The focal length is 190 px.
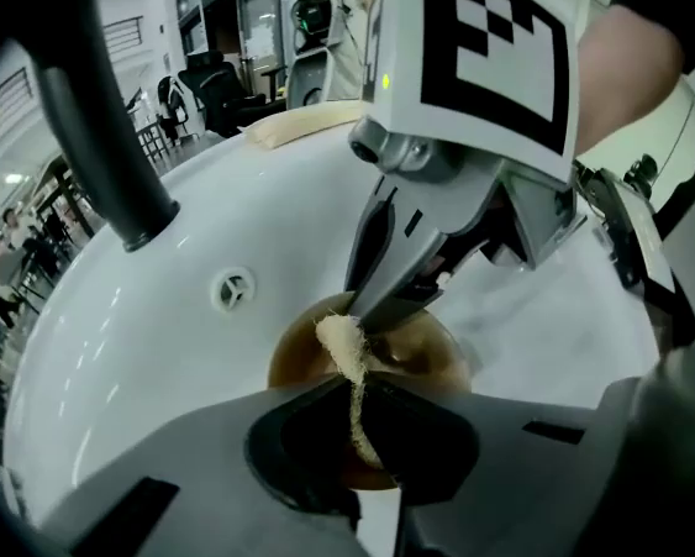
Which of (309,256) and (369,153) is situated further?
(309,256)

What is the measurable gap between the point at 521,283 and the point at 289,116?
31.9cm

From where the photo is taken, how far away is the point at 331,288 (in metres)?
0.17

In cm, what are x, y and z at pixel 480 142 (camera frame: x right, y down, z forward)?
(3.8, -4.0, 4.0)

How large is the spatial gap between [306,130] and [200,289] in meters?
0.17

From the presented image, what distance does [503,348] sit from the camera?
0.491ft

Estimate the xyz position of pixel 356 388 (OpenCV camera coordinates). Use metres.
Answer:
(0.003, 0.049, 0.075)

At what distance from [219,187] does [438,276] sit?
157 mm

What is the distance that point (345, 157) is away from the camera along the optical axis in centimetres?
16.1

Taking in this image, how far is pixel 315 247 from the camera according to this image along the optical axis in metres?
0.15

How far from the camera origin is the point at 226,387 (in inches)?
3.54

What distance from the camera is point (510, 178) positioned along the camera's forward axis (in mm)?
44

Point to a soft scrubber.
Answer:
[341,340]

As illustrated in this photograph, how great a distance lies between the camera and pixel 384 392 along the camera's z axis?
61 mm

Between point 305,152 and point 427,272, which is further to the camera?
point 305,152

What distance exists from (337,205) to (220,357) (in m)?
0.14

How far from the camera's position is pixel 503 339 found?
153 mm

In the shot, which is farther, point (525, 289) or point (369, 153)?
point (525, 289)
